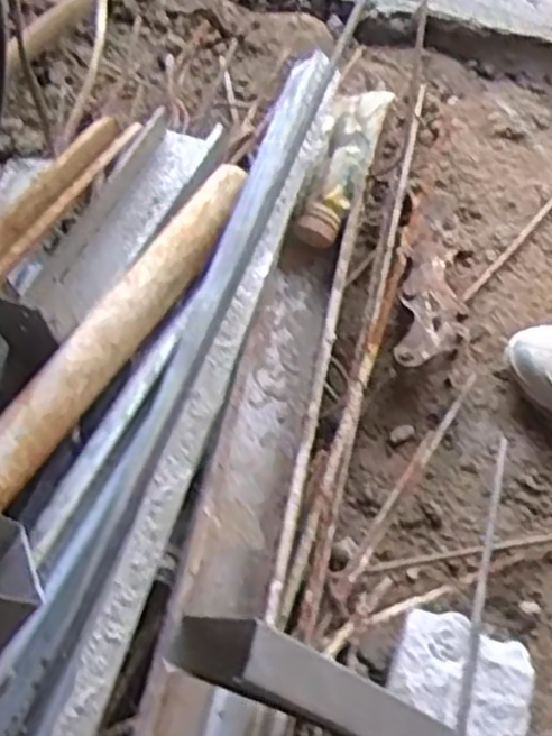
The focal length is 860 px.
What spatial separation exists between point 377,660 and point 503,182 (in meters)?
0.577

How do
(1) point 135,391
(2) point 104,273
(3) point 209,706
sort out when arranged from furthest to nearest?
(2) point 104,273 → (1) point 135,391 → (3) point 209,706

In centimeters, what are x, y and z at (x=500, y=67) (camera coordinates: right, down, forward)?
(29.0, -38.8, 110.4)

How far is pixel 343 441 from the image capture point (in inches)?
30.42

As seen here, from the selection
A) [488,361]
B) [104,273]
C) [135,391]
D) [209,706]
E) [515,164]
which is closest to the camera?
[209,706]

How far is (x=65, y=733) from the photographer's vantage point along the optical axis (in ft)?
1.843

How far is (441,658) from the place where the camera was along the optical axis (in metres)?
0.695

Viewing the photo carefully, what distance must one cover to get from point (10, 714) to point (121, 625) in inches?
3.99

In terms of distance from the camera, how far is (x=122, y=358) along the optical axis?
2.381 ft

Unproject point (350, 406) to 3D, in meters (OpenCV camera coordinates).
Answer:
(0.067, 0.034, 0.787)

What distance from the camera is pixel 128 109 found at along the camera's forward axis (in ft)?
3.377

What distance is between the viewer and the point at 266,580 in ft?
2.229

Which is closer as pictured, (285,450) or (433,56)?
(285,450)

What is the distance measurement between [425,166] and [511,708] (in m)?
0.600

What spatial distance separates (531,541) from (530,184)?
0.439m

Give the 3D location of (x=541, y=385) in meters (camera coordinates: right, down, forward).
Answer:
(0.258, 0.016, 0.850)

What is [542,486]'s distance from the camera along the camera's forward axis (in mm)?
847

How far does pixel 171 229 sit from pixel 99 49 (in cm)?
39.7

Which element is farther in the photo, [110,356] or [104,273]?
[104,273]

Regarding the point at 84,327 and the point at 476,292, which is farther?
the point at 476,292

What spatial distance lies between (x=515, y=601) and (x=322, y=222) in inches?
15.06

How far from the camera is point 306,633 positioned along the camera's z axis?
0.723 m

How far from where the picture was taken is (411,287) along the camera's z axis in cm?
87.7
